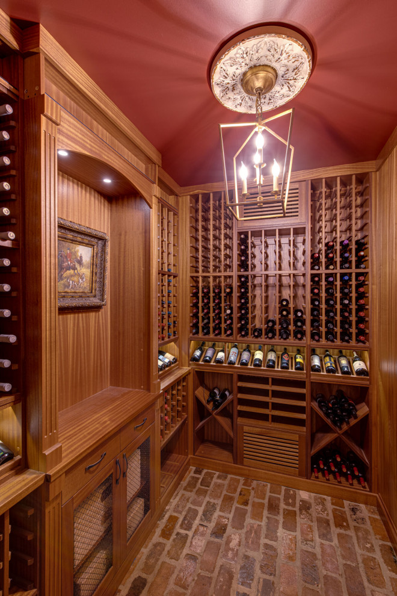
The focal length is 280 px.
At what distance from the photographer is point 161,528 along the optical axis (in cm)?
208

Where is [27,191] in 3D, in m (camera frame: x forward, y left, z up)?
(1.21, 0.75, 0.47)

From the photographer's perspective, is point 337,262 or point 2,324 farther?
point 337,262

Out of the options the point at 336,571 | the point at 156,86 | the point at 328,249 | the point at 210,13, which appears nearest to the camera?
the point at 210,13

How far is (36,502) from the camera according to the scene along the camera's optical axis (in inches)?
46.3

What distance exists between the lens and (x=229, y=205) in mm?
1434

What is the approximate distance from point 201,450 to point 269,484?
2.45 feet

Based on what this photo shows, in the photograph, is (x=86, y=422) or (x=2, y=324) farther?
(x=86, y=422)

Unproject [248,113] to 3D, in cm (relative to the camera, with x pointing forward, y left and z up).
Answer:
(167, -30, 111)

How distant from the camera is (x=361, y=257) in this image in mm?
2496

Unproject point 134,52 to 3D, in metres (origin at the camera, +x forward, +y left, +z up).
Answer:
(1.29, 0.30, 1.15)

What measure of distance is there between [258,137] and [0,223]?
1227 millimetres

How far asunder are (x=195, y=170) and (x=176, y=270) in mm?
969

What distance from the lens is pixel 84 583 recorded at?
140cm

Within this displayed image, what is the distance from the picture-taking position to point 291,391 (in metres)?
2.59

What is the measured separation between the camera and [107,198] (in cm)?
222

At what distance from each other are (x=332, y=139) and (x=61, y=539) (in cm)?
285

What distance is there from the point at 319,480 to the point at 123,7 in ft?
11.3

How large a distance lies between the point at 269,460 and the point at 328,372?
1024mm

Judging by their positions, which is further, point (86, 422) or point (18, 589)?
point (86, 422)

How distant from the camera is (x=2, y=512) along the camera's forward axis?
1.00m

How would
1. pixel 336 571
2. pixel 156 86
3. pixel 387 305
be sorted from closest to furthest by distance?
pixel 156 86 < pixel 336 571 < pixel 387 305

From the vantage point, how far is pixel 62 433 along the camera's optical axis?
1.49 metres
